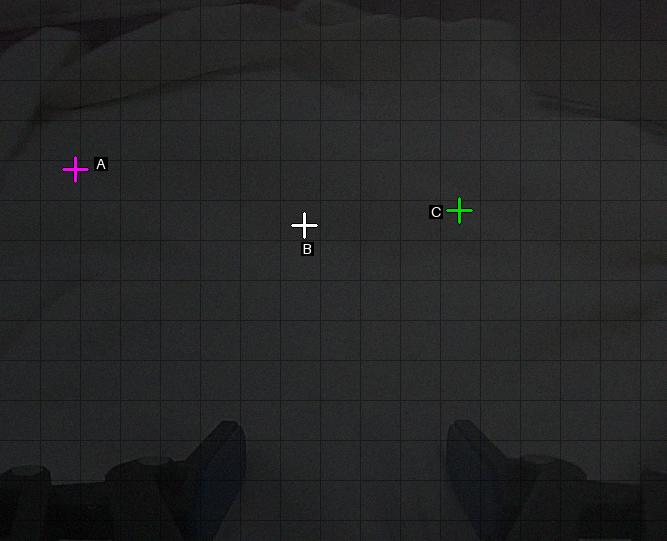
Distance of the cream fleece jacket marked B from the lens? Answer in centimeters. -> 35
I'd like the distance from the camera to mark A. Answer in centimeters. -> 35
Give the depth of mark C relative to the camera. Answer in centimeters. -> 36
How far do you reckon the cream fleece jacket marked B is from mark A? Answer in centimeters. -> 16
